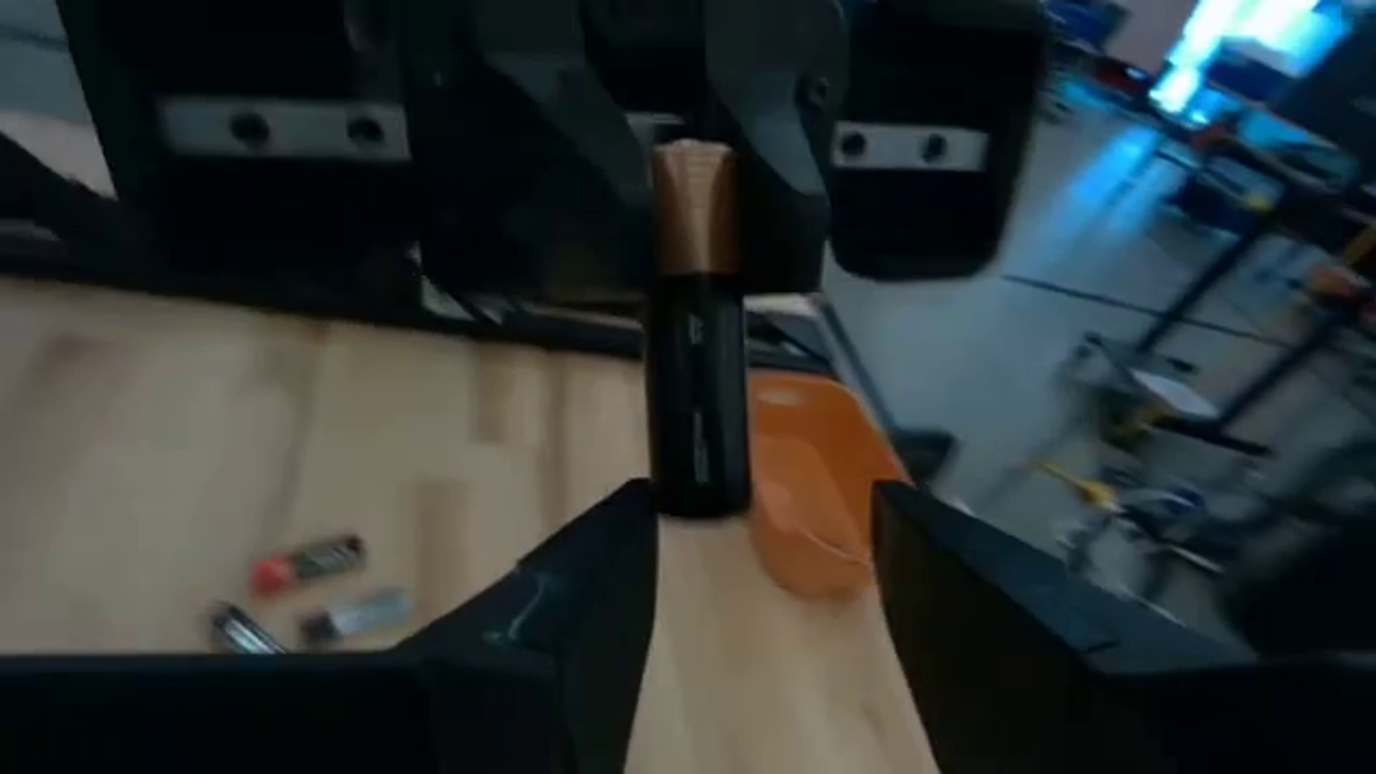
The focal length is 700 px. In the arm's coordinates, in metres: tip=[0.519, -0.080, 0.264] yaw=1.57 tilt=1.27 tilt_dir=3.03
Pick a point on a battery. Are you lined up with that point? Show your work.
Battery: at (327, 557)
Spot straight below the gripper: below the image
Gap right in the image ≈ -0.114 m
Gap up in the image ≈ 0.143 m
Image right, in the arm's axes = (cos(yaw), sin(yaw)) = (cos(1.57), sin(1.57)) = (0.001, 1.000)
Image up, in the arm's axes = (-sin(yaw), cos(yaw)) = (-1.000, 0.001)
Move = gap right · image right + gap up · image up = -0.114 · (0.001, 1.000) + 0.143 · (-1.000, 0.001) = (-0.143, -0.114) m
New position = tip + move = (0.519, -0.080) + (-0.143, -0.114) = (0.376, -0.194) m
Length of the move = √((-0.143)² + (-0.114)²) = 0.183 m
Lined up (within 0.02 m)? 0.183 ≥ 0.02, so no
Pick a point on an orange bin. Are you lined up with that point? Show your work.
Orange bin: at (820, 448)
Spot straight below the gripper: below the image
Gap right in the image ≈ 0.184 m
Gap up in the image ≈ 0.326 m
Image right, in the arm's axes = (cos(yaw), sin(yaw)) = (cos(1.57), sin(1.57)) = (0.001, 1.000)
Image up, in the arm's axes = (-sin(yaw), cos(yaw)) = (-1.000, 0.001)
Move = gap right · image right + gap up · image up = 0.184 · (0.001, 1.000) + 0.326 · (-1.000, 0.001) = (-0.326, 0.184) m
New position = tip + move = (0.519, -0.080) + (-0.326, 0.184) = (0.193, 0.104) m
Length of the move = √((-0.326)² + 0.184²) = 0.374 m
Lined up (within 0.02 m)? 0.374 ≥ 0.02, so no
